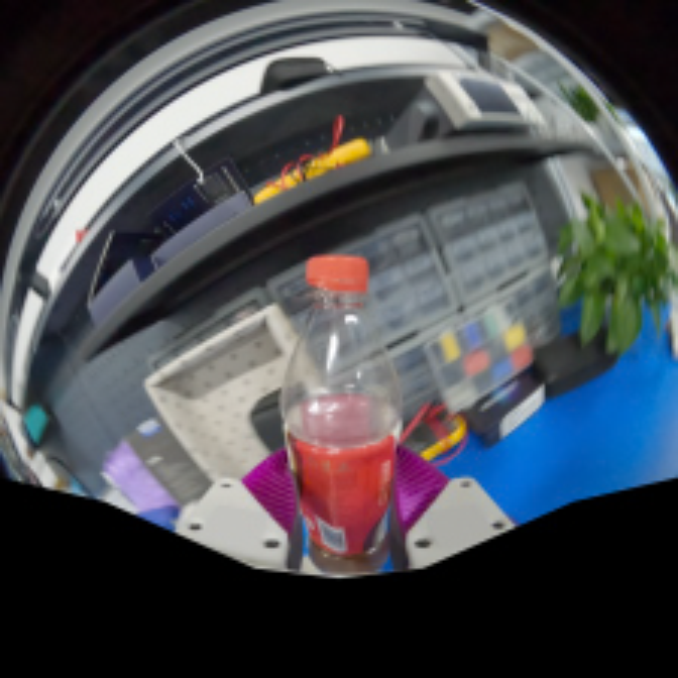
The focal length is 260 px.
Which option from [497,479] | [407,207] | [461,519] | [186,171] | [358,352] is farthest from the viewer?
[407,207]

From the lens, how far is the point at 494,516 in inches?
2.39

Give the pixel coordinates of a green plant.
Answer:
(622, 267)

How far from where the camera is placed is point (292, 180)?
302 mm

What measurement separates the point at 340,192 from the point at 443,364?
303 millimetres

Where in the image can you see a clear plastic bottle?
(340, 425)

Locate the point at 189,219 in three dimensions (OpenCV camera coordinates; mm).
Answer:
(-290, -226, 408)

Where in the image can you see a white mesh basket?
(213,379)

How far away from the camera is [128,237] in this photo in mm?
318

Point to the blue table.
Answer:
(576, 455)

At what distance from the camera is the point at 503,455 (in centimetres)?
33.0

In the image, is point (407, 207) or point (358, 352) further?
point (407, 207)

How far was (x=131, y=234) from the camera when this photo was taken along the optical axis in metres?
0.323

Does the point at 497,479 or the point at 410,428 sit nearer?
the point at 497,479

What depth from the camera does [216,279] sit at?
1.760 feet

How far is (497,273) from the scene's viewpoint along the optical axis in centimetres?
42.5

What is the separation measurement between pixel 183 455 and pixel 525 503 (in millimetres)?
580

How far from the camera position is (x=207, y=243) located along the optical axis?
0.802 ft

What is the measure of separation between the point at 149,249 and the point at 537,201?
1013 mm

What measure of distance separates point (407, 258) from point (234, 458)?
485 millimetres

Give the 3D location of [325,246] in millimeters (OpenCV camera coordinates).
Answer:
(-33, -195, 545)
